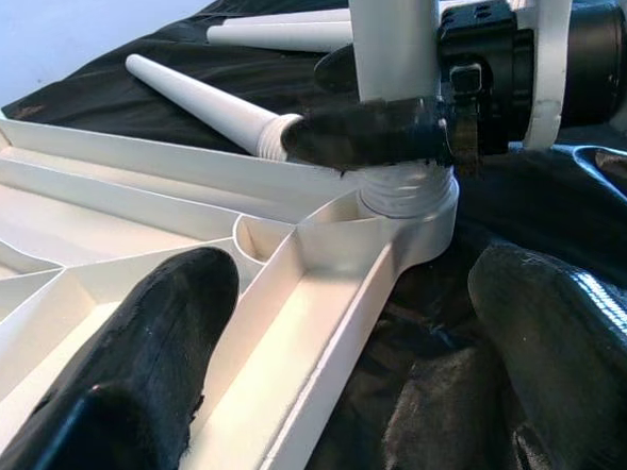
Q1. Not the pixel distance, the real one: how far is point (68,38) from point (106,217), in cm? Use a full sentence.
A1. Point (106,217) lies at a distance from point (68,38) of about 45.5 cm.

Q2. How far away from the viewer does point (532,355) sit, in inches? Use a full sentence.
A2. The camera sees point (532,355) at a depth of 3.1 in.

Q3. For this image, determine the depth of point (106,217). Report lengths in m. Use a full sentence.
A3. Measured from the camera, point (106,217) is 0.280 m away.

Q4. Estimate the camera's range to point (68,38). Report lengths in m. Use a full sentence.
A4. Seen from the camera, point (68,38) lies at a depth of 0.594 m.

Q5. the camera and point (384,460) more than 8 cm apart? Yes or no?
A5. yes

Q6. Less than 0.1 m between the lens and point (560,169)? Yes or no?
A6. no

